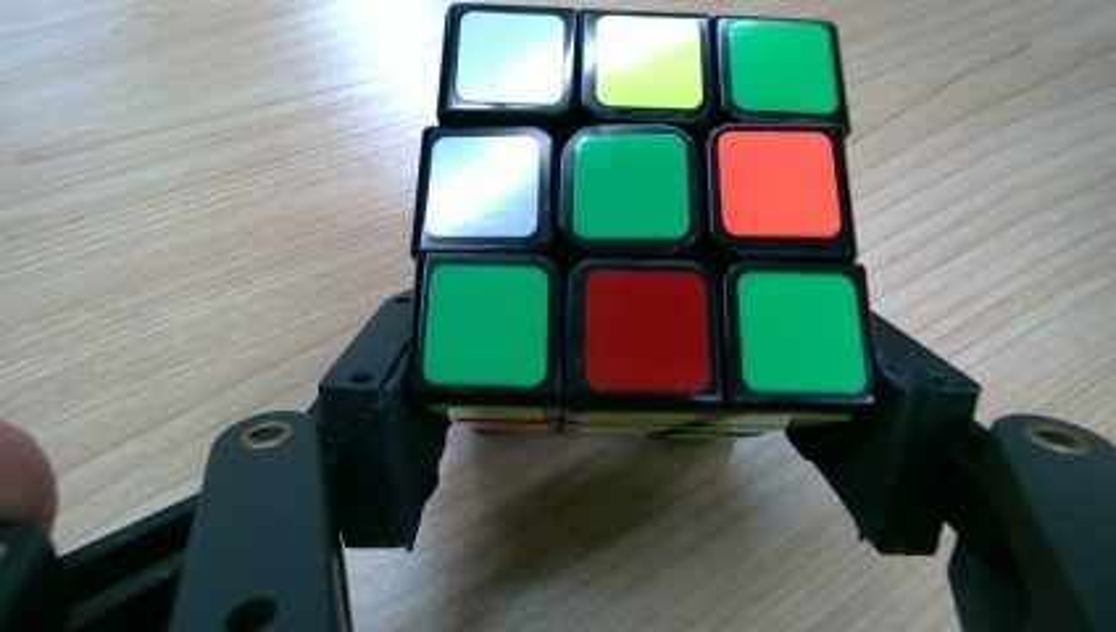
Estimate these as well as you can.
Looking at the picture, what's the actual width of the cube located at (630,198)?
roughly 1.6 centimetres

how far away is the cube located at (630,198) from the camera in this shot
roughly 6.4 centimetres

